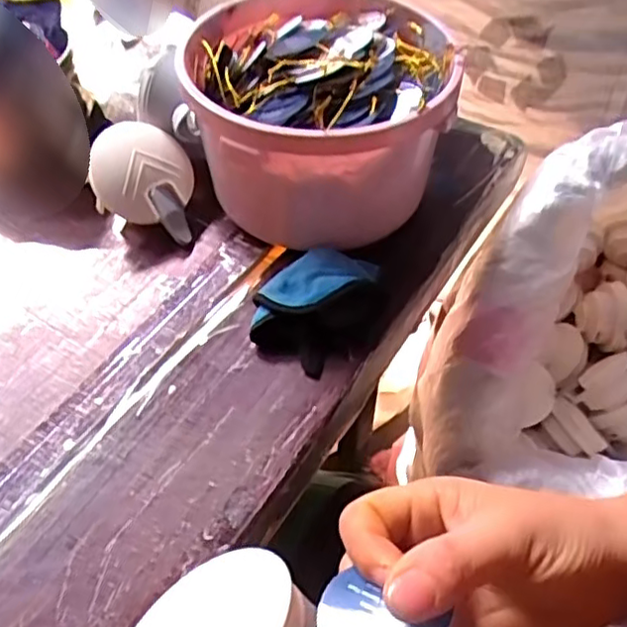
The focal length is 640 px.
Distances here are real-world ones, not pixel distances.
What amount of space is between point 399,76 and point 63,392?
1.158ft

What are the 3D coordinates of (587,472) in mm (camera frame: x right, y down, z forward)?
(220, 128, 508)

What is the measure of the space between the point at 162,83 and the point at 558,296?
1.340ft

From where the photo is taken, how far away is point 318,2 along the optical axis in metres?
0.59

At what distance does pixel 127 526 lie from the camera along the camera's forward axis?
0.41m

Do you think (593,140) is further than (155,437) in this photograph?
Yes

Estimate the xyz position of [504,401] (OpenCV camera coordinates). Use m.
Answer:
(0.182, 0.084, 0.605)

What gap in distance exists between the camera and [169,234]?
0.56 meters

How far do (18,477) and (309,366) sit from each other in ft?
0.70

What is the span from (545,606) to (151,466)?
0.893 feet

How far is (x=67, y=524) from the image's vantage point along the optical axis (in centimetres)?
40.8

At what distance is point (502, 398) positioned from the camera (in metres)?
0.60

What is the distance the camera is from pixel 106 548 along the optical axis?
398 mm

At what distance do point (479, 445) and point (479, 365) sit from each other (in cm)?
7.3

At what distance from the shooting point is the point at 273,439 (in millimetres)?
448

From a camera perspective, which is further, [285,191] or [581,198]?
[581,198]

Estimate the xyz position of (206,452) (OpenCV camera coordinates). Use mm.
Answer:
(-74, 96, 441)

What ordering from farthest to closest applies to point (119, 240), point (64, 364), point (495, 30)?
point (495, 30)
point (119, 240)
point (64, 364)

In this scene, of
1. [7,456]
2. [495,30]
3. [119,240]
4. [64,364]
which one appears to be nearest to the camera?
[7,456]

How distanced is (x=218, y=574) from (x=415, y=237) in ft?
1.14

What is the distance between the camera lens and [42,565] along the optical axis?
0.39m

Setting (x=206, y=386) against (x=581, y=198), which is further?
(x=581, y=198)

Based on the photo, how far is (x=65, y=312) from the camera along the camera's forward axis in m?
0.52
